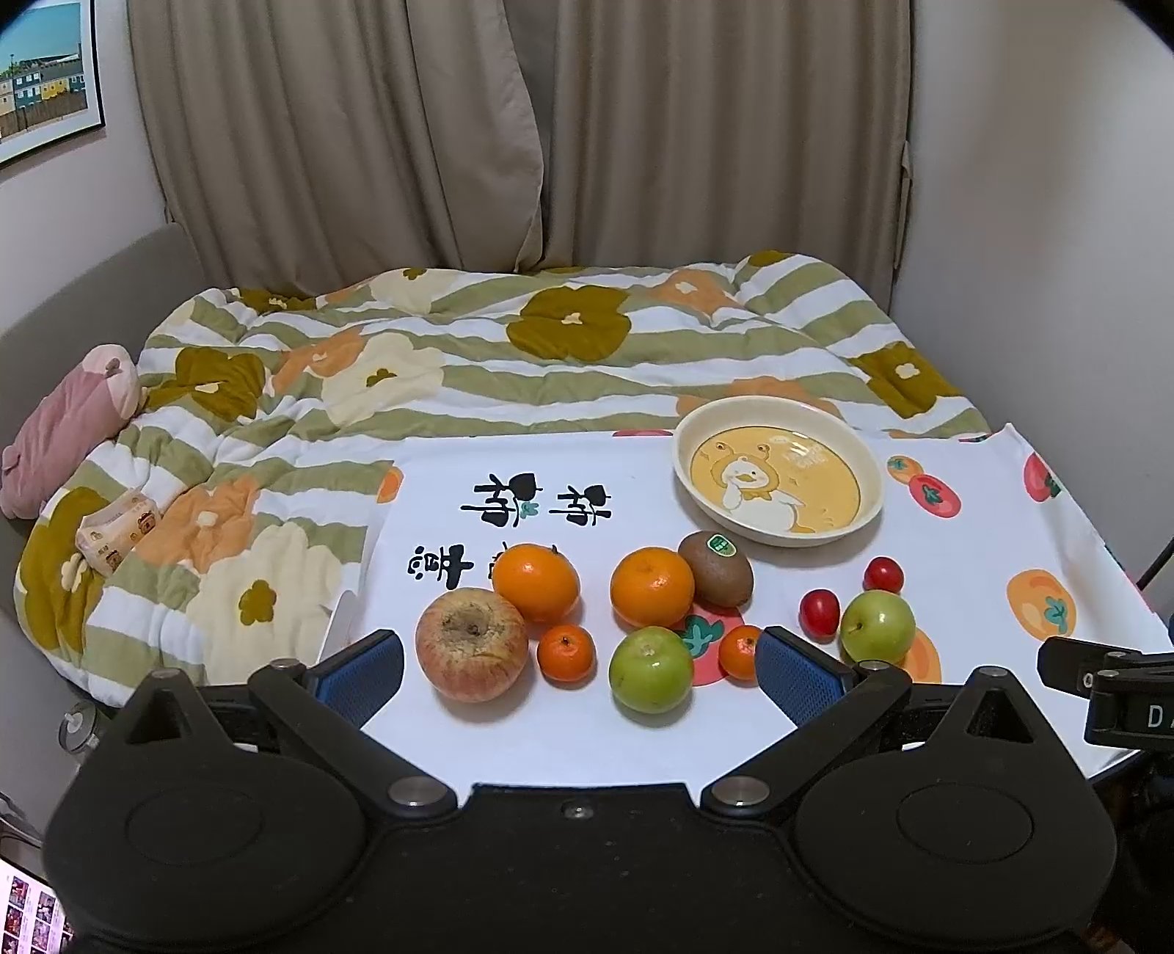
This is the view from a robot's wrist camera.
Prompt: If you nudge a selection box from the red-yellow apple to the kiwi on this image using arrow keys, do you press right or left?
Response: right

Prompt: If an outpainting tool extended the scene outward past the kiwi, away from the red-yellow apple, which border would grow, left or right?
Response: right

